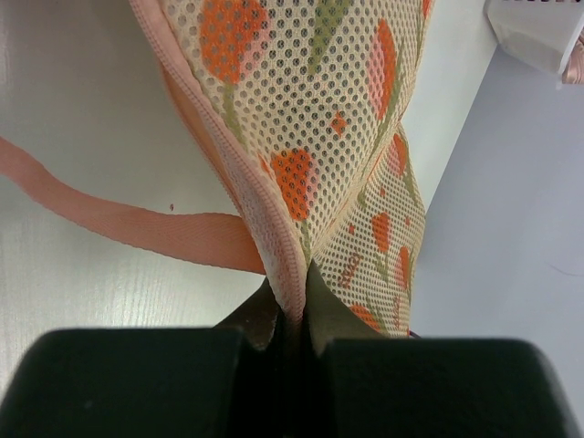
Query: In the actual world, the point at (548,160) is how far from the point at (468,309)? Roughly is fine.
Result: Somewhere around 32 cm.
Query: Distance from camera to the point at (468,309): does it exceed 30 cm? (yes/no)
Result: Yes.
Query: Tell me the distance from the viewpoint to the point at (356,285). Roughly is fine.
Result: It's 17 cm away.
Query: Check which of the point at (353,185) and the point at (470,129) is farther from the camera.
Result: My answer is the point at (470,129).
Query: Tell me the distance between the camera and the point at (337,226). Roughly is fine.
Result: About 16 cm.
